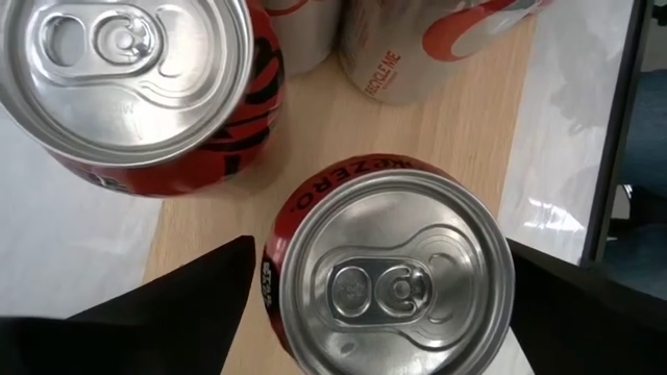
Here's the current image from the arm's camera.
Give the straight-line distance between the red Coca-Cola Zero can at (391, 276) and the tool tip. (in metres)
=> I estimate 0.033 metres.
